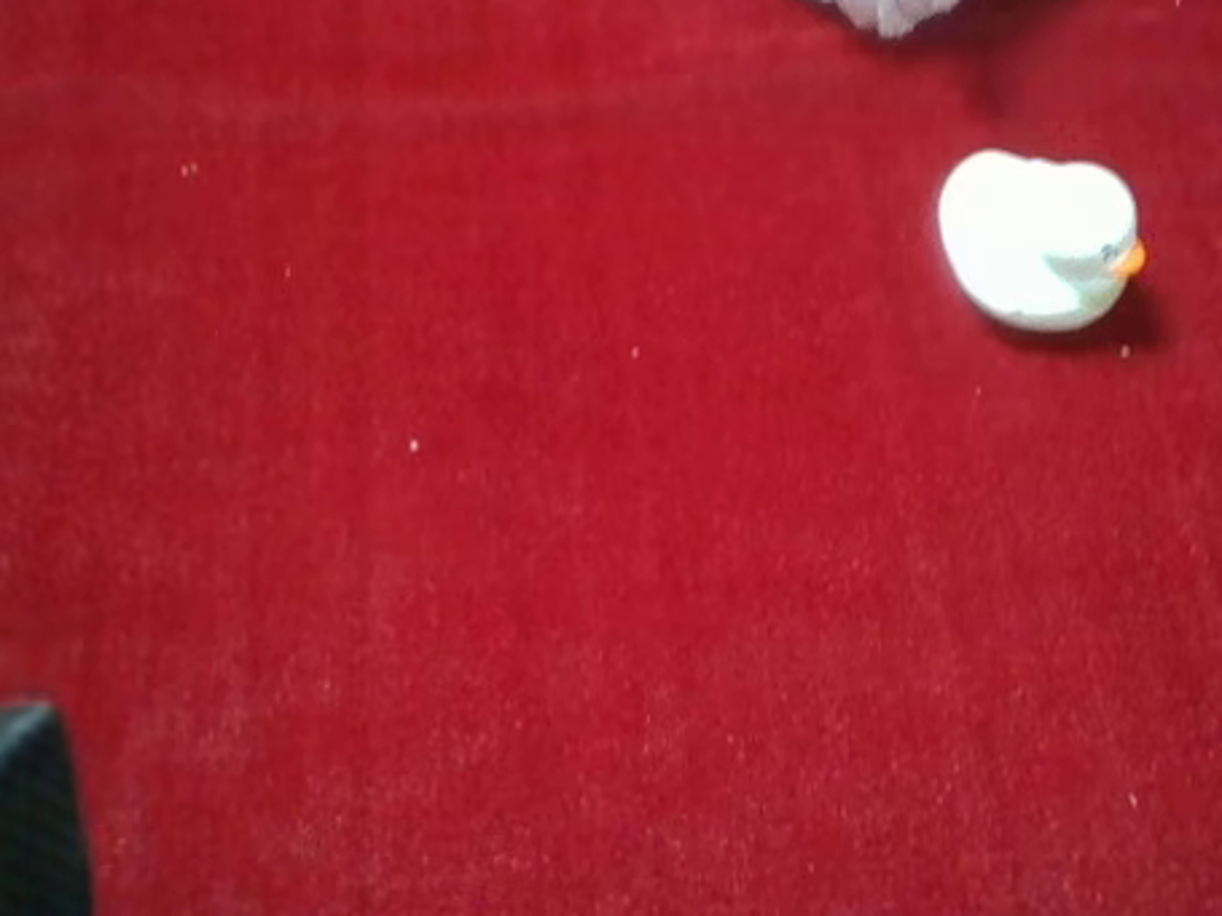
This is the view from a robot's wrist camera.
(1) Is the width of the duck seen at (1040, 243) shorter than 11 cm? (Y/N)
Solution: Y
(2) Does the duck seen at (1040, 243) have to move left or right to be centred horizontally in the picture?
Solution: left
